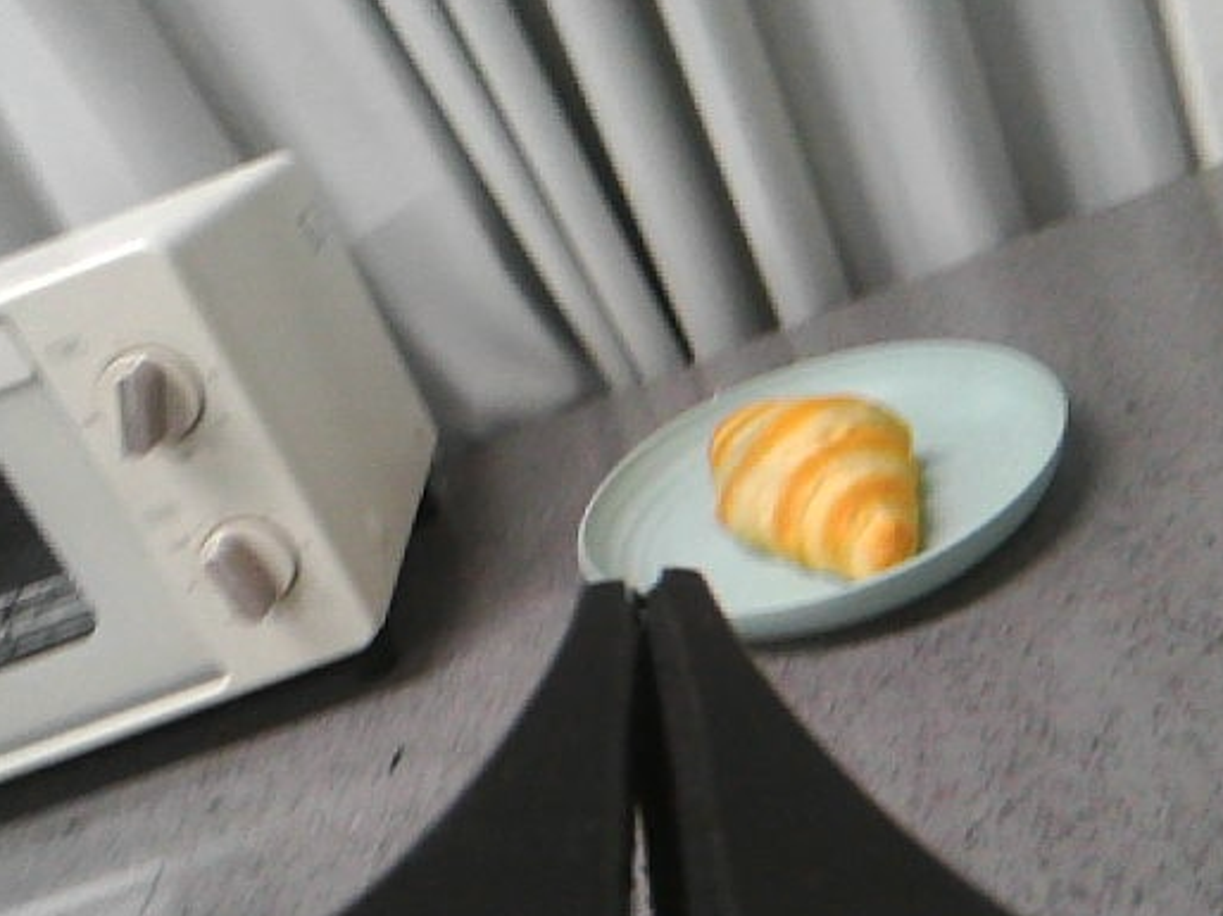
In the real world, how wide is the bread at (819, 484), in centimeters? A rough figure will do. Something like 8 cm.
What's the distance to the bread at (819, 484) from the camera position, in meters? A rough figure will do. Approximately 0.43 m.
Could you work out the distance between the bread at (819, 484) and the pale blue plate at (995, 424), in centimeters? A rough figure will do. I'd say 10 cm.
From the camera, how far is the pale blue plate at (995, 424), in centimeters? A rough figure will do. About 48 cm from the camera.
